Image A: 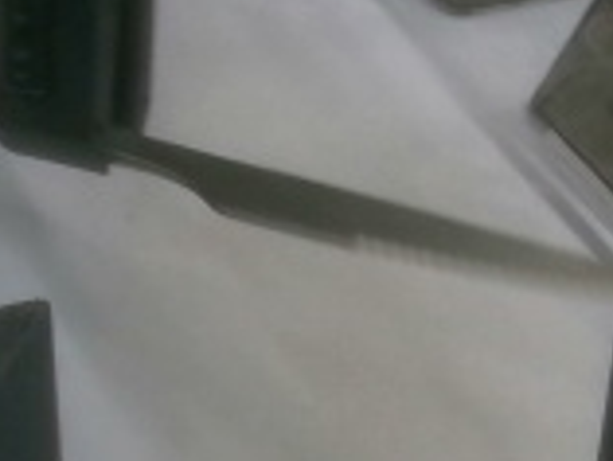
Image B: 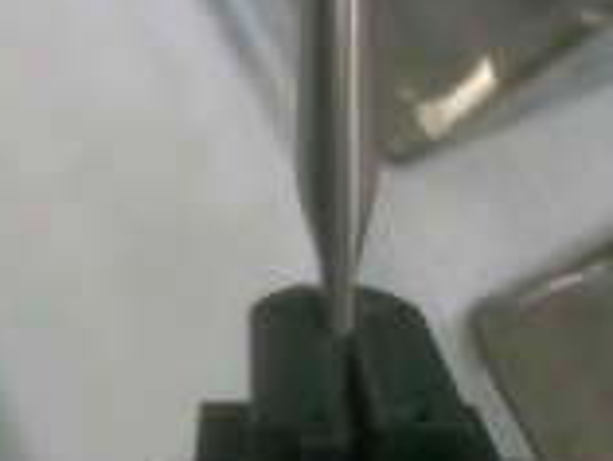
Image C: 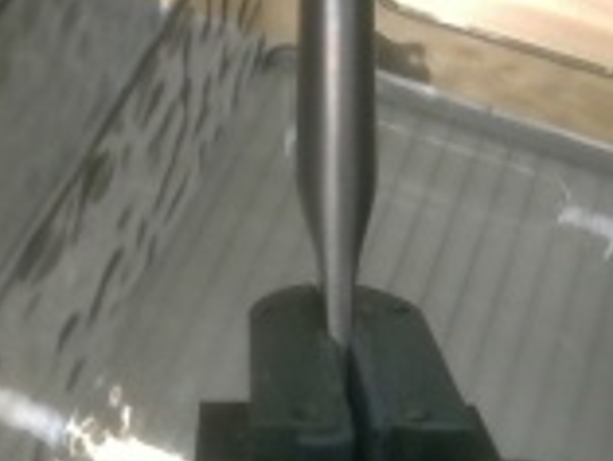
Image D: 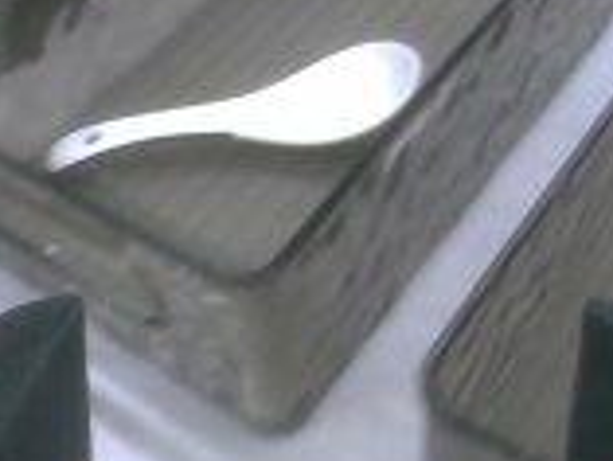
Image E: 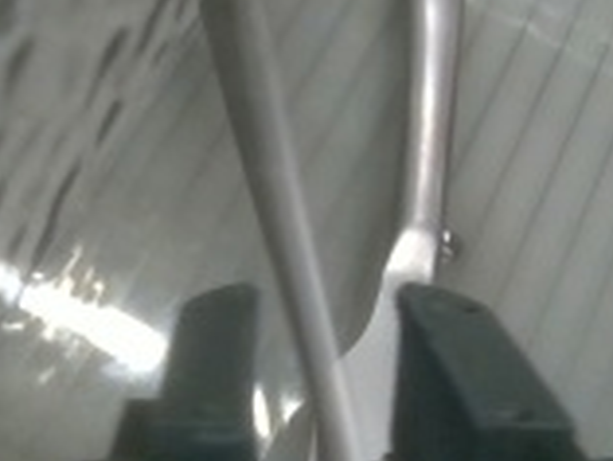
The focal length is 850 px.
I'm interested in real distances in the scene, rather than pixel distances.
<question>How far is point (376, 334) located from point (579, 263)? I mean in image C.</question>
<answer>~19.2 cm</answer>
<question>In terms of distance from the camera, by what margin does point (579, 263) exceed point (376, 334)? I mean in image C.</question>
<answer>~17.6 cm</answer>
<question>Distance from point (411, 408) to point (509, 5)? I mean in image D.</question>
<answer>~11.3 cm</answer>
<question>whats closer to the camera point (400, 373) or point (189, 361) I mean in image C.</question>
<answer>point (400, 373)</answer>
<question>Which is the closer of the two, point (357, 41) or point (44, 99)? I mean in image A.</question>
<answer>point (44, 99)</answer>
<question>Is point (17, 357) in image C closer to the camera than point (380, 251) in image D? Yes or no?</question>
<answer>yes</answer>
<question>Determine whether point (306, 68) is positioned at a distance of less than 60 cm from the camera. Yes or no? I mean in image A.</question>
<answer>yes</answer>
